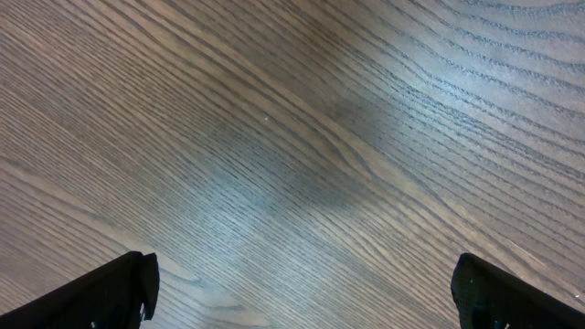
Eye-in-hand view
Input: the depth at the surface at (563,171)?
Output: It's 6.8 inches away.
Input: i need the depth for the surface at (261,274)
Output: Approximately 8.9 inches.
Input: Depth estimate for the surface at (102,244), please.
Output: 9.4 inches.
Input: Find the distance between the surface at (494,222) and the camera.
Output: I'd say 7.4 inches.
Input: Depth of the surface at (405,252) from the viewer?
Output: Close to 8.0 inches.
Input: How far away does the surface at (238,210) sit from the point where this was shot?
Output: Roughly 8.3 inches.
